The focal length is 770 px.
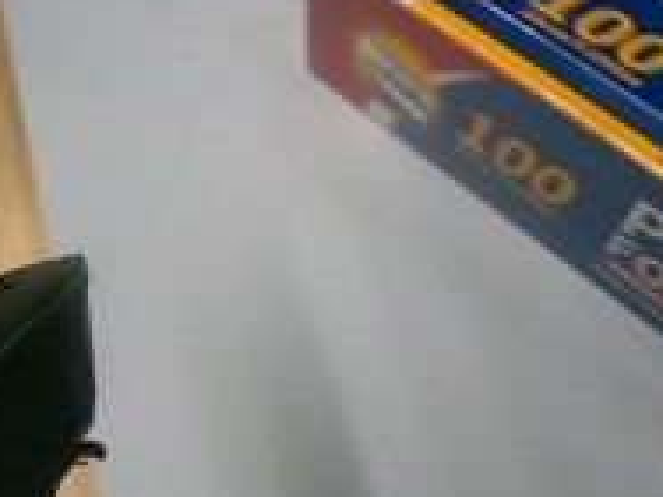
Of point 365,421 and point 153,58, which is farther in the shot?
point 153,58

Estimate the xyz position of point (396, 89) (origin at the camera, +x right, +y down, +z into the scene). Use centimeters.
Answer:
(1.9, -4.6, 22.4)

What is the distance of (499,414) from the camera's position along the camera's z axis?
7.84 inches

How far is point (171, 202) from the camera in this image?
0.229 m

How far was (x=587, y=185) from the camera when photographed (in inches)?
7.57

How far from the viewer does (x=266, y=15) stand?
266 mm

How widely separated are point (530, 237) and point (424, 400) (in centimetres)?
5.9

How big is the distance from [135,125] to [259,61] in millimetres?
46

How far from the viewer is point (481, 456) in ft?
0.635

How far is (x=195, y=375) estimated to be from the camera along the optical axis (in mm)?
203

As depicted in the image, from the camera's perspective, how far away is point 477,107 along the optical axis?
203 millimetres

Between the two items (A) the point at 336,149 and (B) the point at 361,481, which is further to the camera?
(A) the point at 336,149

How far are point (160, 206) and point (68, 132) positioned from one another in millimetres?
42

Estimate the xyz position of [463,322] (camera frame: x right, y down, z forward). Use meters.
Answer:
(0.037, 0.020, 0.212)

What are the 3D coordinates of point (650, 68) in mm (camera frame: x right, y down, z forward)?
(77, -43, 186)

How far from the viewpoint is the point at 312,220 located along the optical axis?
227mm

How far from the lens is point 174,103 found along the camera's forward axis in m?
0.247

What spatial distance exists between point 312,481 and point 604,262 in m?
0.097

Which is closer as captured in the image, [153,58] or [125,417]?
[125,417]

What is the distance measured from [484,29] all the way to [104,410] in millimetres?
138
